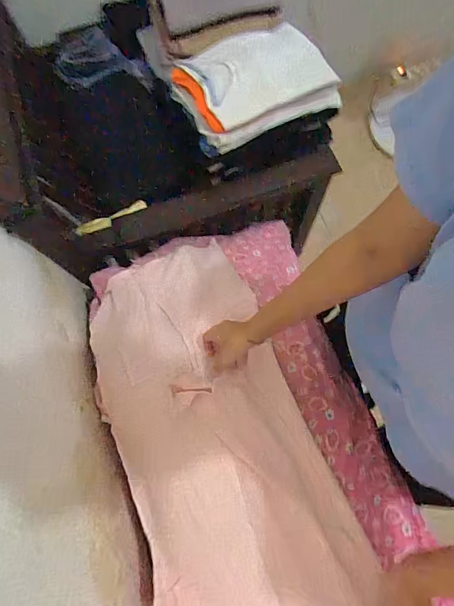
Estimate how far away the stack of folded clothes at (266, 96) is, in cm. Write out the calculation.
Edge pixels: (187, 112), (325, 58)
Actual size ≈ 31.4 cm
Size in the image = sqrt((325 - 187)^2 + (112 - 58)^2) = 148 px
Focal length ≈ 380 px
Distance from the camera = focal length * actual size / size in the image = 380 * 31.4 / 148 = 80.6 cm
